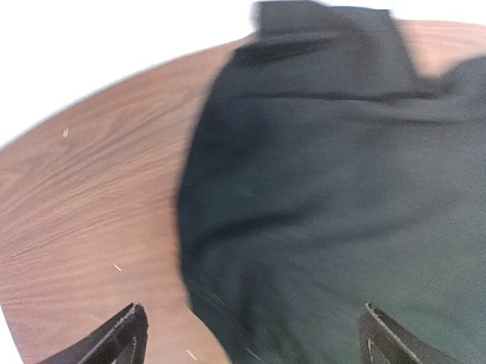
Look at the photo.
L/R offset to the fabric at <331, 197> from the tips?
Right: 7.4 cm.

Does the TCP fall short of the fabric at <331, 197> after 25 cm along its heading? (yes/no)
No.

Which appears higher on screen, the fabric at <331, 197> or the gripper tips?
The fabric at <331, 197>.

